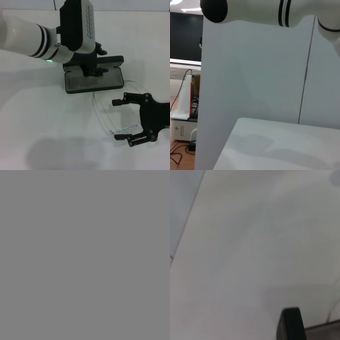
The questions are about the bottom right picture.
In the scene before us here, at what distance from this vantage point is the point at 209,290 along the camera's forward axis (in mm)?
405

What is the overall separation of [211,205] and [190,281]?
232 mm

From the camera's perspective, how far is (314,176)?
479mm

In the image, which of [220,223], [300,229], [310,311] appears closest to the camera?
[310,311]

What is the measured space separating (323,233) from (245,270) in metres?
0.155

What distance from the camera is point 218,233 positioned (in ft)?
1.626

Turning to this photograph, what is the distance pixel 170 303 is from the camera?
0.424 meters

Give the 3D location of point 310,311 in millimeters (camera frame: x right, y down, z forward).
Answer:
(77, 80, 306)

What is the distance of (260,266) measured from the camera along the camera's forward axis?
1.279 feet

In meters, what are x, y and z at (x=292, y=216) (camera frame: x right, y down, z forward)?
(0.075, -0.078, 0.434)

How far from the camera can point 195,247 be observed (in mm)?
496

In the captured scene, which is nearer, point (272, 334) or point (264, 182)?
point (272, 334)

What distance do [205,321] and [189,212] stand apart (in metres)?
0.298

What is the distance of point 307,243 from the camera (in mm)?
378

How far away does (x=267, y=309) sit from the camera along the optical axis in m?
0.334

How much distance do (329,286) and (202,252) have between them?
0.283m

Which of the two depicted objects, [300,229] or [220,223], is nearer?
[300,229]

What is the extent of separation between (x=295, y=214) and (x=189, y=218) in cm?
27.4

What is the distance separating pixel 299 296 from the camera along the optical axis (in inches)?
12.82

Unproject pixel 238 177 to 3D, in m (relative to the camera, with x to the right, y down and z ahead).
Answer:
(-0.047, -0.217, 0.606)

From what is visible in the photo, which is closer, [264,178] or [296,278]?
[296,278]

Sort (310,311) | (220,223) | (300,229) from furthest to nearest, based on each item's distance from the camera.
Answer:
(220,223) > (300,229) > (310,311)

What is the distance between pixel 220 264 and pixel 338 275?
224 mm
